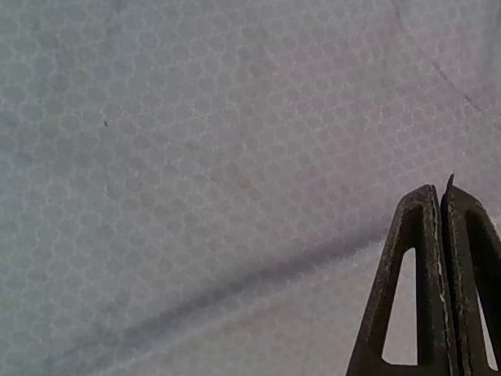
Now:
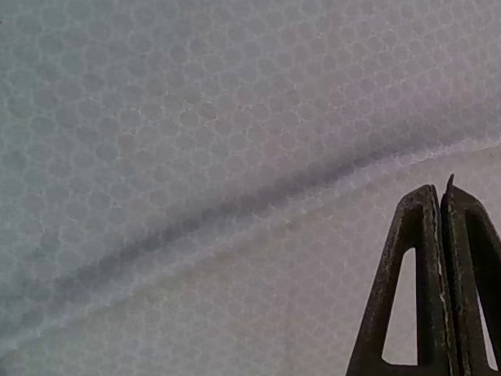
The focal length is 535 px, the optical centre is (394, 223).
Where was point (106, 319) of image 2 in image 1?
[157, 363]
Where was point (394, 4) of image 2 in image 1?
[408, 110]
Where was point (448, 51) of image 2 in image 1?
[449, 146]
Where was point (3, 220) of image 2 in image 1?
[89, 279]
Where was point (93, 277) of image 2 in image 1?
[154, 328]
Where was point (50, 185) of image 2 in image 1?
[128, 251]
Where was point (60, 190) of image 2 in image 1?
[135, 256]
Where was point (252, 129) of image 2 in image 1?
[289, 209]
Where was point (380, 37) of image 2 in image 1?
[395, 136]
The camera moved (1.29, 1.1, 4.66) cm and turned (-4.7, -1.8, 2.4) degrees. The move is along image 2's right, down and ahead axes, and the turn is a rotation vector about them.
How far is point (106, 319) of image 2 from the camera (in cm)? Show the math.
Same point in image 1: (157, 363)
Lens distortion: small
With the camera's turn undone = (157, 363) rotated by (4.7, 1.8, -2.4) degrees = (186, 325)
Shift in x = 186 - 106 = 80 px
Pixels from centre = 186 - 394 = -208 px
Depth = (focal length · move right - pixels from centre · move ahead) / shift = (535 · 1.29 - (-208) · 4.66) / 80 = (690.15 - (-969.28)) / 80 = 1659.43 / 80 = 20.7 cm
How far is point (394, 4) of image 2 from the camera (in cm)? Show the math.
Same point in image 1: (408, 110)
Lens distortion: small
With the camera's turn undone = (408, 110) rotated by (4.7, 1.8, -2.4) degrees = (420, 62)
Shift in y = 62 - 4 = 58 px
Pixels from centre = 62 - 223 = -161 px
Depth = (focal length · move down - pixels from centre · move ahead) / shift = (535 · 1.1 - (-161) · 4.66) / 58 = (588.5 - (-750.26)) / 58 = 1338.76 / 58 = 23.1 cm
